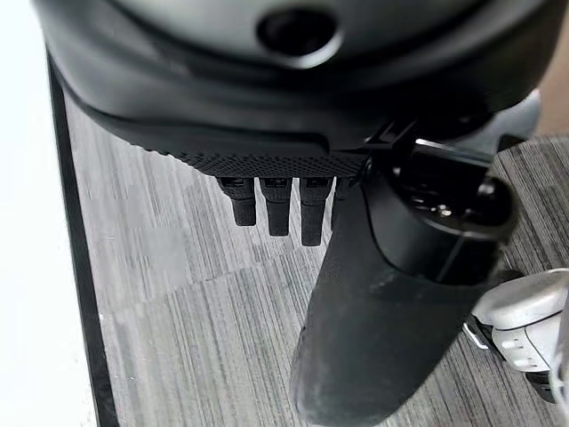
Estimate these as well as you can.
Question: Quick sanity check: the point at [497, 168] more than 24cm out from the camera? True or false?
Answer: true

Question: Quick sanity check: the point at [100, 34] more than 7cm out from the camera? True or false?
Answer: false

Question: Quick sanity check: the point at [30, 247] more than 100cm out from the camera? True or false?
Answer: false

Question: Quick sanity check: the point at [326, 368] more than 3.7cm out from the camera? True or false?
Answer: true

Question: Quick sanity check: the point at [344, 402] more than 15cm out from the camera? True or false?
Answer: false

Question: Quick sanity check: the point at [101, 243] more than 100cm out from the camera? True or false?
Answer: false

